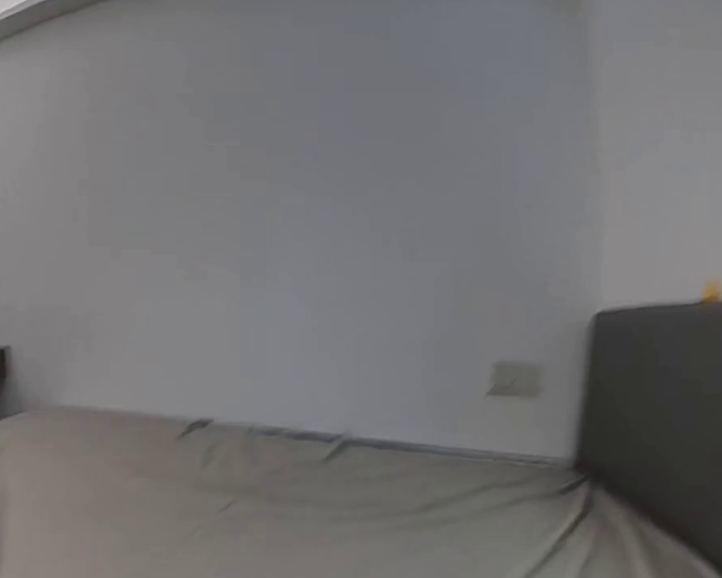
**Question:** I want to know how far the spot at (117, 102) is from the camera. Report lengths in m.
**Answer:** 1.66 m

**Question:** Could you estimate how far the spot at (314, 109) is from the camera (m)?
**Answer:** 1.60 m

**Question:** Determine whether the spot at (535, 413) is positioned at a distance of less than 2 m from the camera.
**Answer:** yes

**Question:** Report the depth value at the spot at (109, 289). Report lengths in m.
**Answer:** 1.56 m

